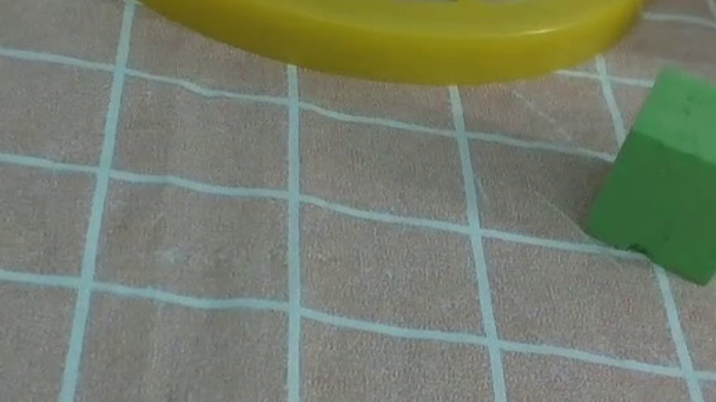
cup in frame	N
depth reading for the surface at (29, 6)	13.9 in
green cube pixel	(691, 173)
